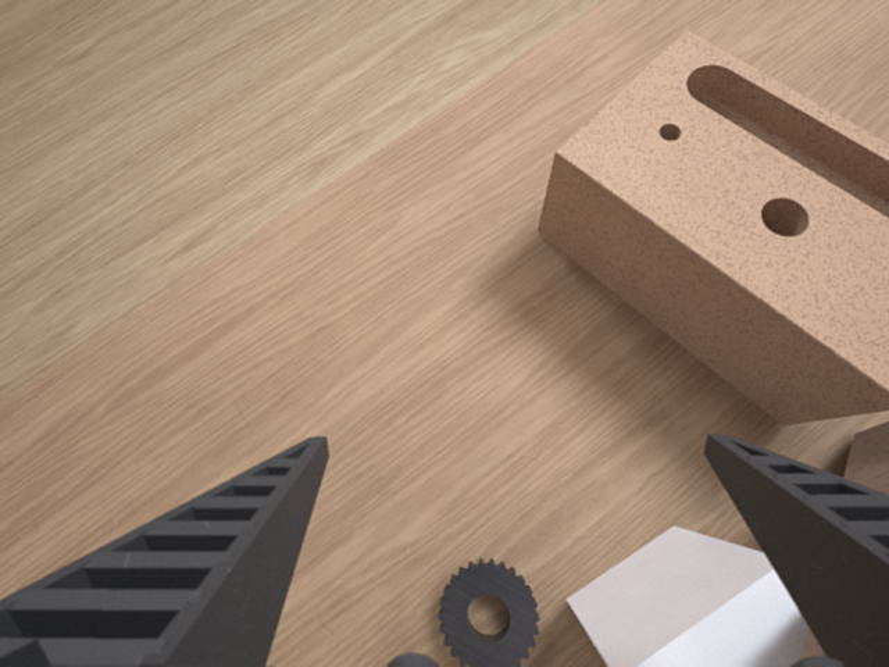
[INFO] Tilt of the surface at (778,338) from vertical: 0 degrees
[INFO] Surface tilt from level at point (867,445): 90 degrees
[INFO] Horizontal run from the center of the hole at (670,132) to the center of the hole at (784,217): 5 cm
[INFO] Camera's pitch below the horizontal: 72 degrees
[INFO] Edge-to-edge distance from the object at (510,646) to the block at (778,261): 13 cm
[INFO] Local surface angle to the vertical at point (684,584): 0 degrees
